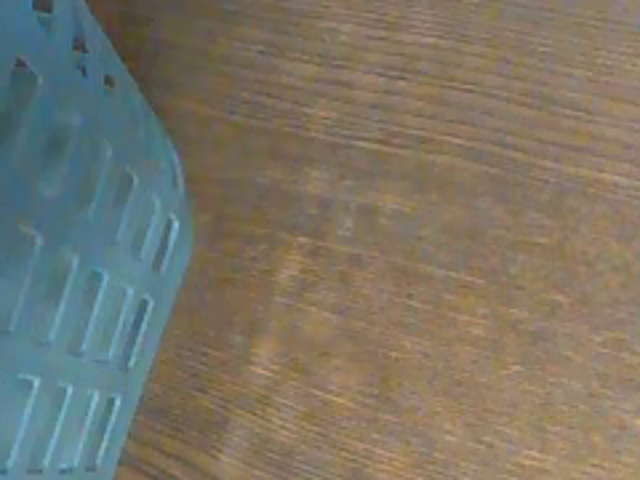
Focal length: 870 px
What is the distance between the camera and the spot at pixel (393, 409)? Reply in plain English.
332 millimetres, roughly.
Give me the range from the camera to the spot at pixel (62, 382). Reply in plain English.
Around 263 millimetres.
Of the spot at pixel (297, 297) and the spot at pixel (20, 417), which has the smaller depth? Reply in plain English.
Should be the spot at pixel (20, 417).
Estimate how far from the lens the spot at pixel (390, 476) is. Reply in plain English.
Approximately 325 millimetres.
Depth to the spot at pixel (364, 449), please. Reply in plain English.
Depth: 330 millimetres.
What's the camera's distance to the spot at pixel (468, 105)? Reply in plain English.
I'd say 362 millimetres.
